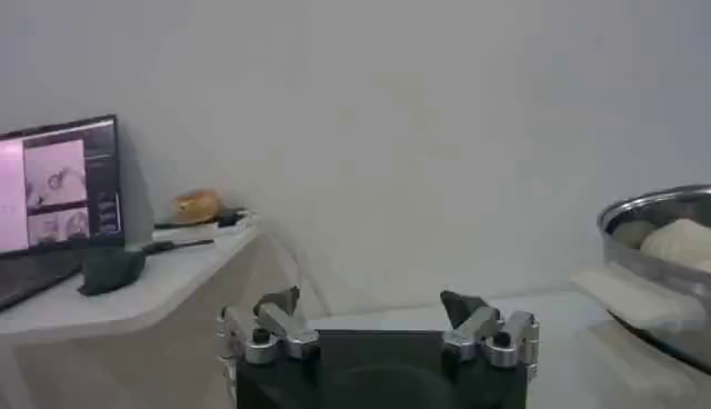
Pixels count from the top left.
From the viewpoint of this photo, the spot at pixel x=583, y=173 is 622 millimeters away.
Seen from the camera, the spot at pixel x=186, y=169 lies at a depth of 701 millimeters.
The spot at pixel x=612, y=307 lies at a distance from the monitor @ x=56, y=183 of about 881 millimeters.
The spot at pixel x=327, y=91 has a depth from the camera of 643 millimeters.
